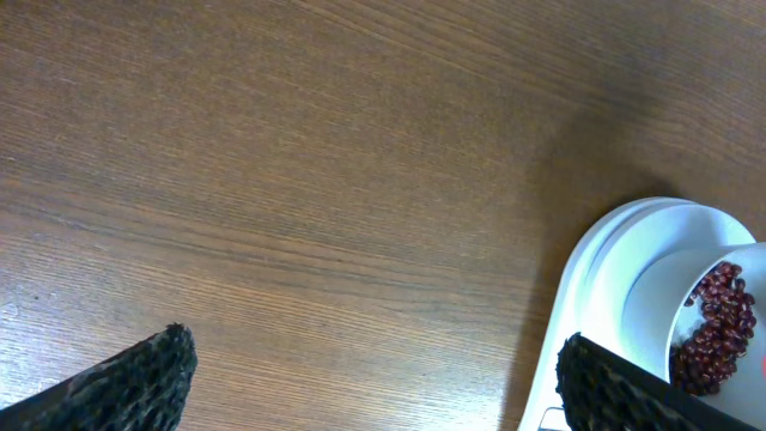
Q: lateral offset of the bowl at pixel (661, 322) from the gripper fingers? Use cm. Return JSON. Positive means right.
A: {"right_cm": 15.8}
Q: How far ahead along the tool axis is the scale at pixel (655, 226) from the TCP? Use cm. Return JSON.
A: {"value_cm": 15.4}
Q: Please report the left/right offset of the scale from the gripper. Use cm. Return JSON. Count right as positive.
A: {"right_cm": 17.8}
